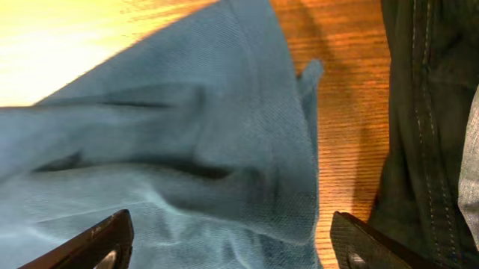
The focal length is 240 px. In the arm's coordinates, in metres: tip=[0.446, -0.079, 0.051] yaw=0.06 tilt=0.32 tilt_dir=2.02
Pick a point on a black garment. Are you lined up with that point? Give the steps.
Black garment: at (431, 25)
Spot straight below the gripper: (248, 180)
Error right in the image ≈ 0.088 m
Error up in the image ≈ 0.084 m
Image right, in the arm's axes = (cos(yaw), sin(yaw)) = (cos(0.06), sin(0.06)) = (0.998, 0.060)
Image up, in the arm's axes = (-sin(yaw), cos(yaw)) = (-0.060, 0.998)
Move = error right × image right + error up × image up = 0.088 × (0.998, 0.060) + 0.084 × (-0.060, 0.998) = (0.083, 0.089) m
Target = tip + move = (0.446, -0.079) + (0.083, 0.089) = (0.529, 0.010) m
Length of the move = √(0.083² + 0.089²) = 0.122 m
Lined up (within 0.02 m)? 0.122 ≥ 0.02, so no
